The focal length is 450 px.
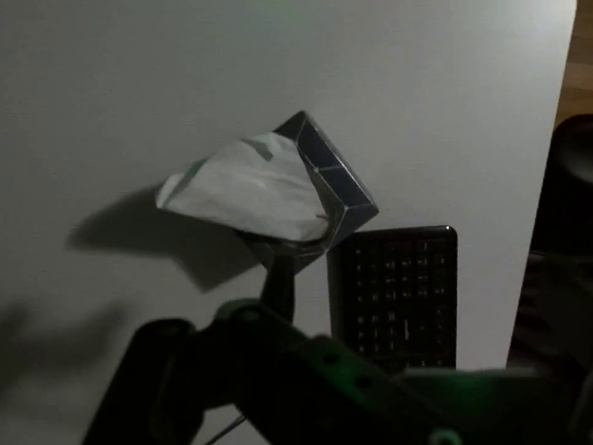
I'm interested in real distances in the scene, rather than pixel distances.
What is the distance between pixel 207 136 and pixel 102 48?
0.450 ft

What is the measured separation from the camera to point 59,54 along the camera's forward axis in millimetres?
492

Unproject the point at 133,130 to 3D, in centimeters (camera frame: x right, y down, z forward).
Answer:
(-17.7, -10.0, 50.8)

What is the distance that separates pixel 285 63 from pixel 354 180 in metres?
0.17

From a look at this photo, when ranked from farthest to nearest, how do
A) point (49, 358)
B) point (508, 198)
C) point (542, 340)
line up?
1. point (542, 340)
2. point (49, 358)
3. point (508, 198)

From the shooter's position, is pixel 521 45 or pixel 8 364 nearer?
pixel 521 45

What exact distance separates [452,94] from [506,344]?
314 millimetres

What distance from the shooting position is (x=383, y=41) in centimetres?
47.5

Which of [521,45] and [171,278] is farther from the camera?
[171,278]

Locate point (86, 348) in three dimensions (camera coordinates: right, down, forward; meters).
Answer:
(-0.256, 0.155, 0.576)

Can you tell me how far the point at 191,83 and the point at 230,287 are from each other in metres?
0.23

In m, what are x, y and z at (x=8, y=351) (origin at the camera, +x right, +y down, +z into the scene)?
(-0.351, 0.158, 0.581)

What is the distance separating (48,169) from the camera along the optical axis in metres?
0.52

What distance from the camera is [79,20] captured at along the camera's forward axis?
48.3cm

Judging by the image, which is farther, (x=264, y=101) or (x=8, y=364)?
(x=8, y=364)

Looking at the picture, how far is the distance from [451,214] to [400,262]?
0.08 metres

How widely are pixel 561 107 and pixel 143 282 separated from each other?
3.922 ft

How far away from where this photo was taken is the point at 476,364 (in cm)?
56.0

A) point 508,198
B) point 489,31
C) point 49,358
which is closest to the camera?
point 489,31

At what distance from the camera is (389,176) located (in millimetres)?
509

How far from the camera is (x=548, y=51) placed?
471mm

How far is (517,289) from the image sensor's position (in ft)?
1.75

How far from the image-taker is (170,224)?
0.53 meters
